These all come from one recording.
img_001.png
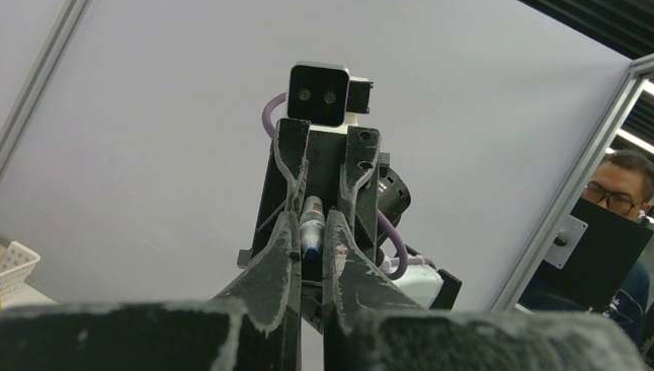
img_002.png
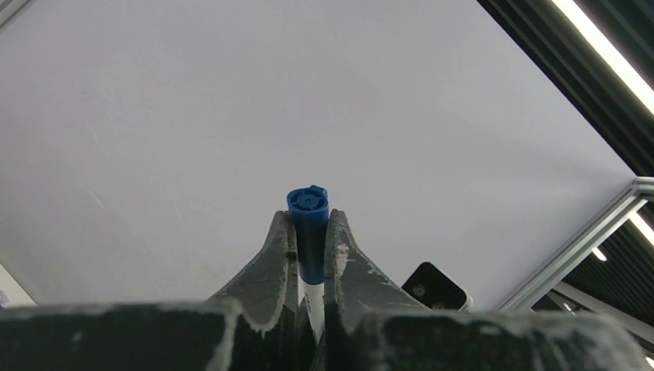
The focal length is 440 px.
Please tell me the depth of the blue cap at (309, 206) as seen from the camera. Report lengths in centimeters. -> About 12.3 cm
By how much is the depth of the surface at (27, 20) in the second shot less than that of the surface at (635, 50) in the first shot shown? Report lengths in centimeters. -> 187.3 cm
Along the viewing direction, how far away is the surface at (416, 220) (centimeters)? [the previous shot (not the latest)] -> About 84.0 cm
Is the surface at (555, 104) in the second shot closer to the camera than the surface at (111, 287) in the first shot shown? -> Yes
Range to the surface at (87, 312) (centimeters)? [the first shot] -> About 3.4 cm
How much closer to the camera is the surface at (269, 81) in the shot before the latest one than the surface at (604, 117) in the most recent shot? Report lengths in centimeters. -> 170.3 cm
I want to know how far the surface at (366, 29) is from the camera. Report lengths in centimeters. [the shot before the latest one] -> About 82.1 cm
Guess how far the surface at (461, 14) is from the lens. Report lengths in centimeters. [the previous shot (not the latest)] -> About 80.7 cm
